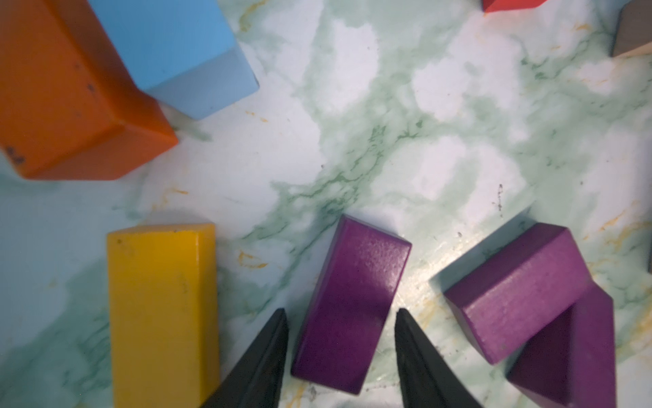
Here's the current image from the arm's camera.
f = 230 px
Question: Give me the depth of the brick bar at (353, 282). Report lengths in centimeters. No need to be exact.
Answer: 9 cm.

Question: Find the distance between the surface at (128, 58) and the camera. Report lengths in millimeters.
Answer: 62 mm.

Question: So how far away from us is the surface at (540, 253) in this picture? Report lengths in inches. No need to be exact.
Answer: 4 in.

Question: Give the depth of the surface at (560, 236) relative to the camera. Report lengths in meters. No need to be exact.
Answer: 0.10 m.

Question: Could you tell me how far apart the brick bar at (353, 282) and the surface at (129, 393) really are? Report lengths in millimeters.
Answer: 84 mm.

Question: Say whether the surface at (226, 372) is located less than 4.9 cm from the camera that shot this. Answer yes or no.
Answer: No.

